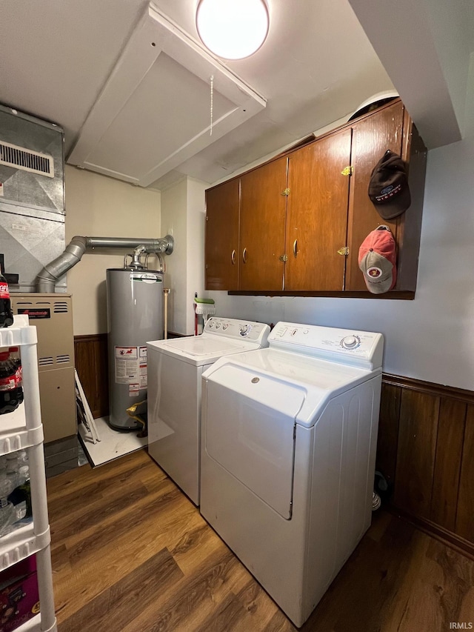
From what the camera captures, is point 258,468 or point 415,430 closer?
point 258,468

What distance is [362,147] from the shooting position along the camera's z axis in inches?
49.9

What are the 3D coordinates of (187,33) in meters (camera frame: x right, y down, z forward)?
(-0.22, -1.28, 1.17)

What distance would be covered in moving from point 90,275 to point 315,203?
227 cm

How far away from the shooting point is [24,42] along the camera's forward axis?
1.23 m

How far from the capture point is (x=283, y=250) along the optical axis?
65.5 inches

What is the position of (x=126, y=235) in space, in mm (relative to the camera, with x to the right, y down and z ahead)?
(-1208, -873, 2799)

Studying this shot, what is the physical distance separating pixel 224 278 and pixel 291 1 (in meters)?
1.48

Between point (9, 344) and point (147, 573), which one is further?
point (147, 573)

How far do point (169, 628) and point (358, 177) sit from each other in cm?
215

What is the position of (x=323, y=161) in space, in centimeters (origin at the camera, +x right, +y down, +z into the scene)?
(48, -87, 143)

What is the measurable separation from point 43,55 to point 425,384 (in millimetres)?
2638

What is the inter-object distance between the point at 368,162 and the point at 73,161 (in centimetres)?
245

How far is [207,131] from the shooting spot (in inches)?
72.5

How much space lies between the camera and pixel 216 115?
1676 mm

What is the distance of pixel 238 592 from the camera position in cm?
116

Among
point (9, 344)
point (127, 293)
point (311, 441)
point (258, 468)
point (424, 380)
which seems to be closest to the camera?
point (9, 344)

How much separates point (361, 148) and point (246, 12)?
2.40 feet

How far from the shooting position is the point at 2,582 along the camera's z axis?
33.8 inches

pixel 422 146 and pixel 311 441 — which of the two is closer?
pixel 311 441

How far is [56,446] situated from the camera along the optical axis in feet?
6.26

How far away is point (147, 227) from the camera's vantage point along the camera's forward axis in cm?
295

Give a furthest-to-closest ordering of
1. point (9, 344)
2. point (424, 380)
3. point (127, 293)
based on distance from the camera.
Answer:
point (127, 293)
point (424, 380)
point (9, 344)
